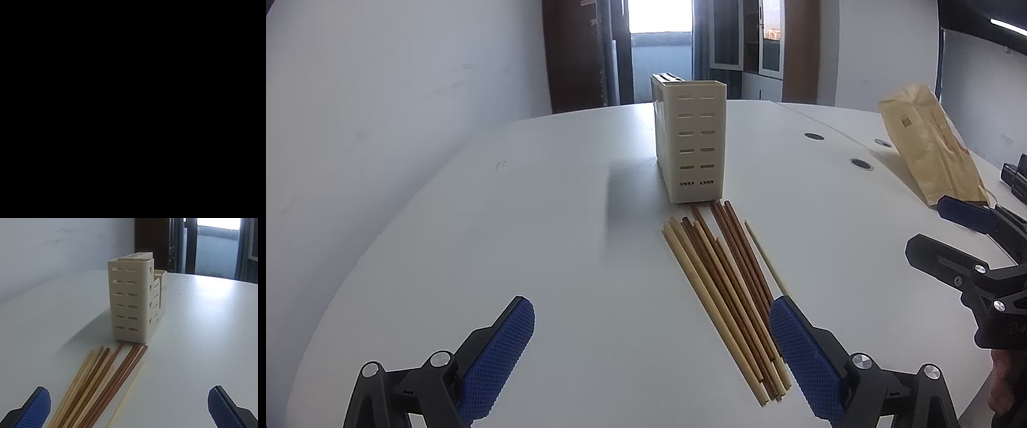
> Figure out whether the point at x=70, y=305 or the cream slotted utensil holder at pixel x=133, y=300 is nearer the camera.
the cream slotted utensil holder at pixel x=133, y=300
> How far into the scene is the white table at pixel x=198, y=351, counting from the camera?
14.6 in
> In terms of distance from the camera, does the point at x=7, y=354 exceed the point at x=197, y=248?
no
